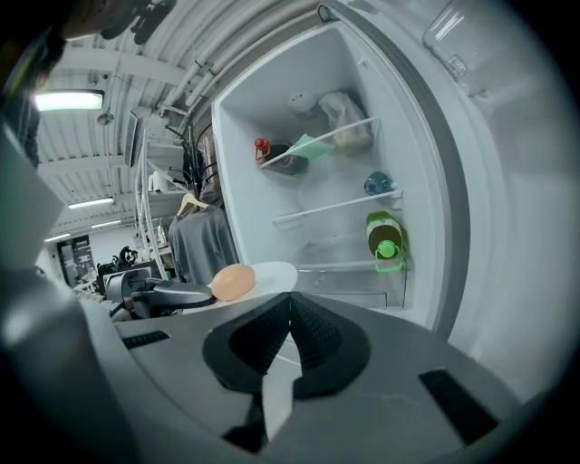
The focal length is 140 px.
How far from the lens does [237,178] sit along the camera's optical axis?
14.90 inches

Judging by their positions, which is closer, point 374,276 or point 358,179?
point 374,276

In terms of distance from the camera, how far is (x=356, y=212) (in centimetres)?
59.6

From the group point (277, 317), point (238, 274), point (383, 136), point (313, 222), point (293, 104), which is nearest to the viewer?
point (277, 317)

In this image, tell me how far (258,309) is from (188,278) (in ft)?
2.773

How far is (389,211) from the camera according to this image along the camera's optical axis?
0.435m

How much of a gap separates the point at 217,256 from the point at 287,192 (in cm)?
44.6

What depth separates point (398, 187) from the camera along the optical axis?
309 millimetres

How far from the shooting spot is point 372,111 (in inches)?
11.42

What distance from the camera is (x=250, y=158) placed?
0.431m

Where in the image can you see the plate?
[273, 275]

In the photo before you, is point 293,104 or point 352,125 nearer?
point 352,125

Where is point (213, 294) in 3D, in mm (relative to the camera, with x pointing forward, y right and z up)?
(141, -92, -79)

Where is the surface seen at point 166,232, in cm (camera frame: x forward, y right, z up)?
(92.1, -104.5, -3.1)

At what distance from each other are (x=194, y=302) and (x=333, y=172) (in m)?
0.667

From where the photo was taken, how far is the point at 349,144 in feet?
1.381

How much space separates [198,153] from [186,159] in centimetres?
9.2

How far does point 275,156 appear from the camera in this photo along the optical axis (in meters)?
0.430
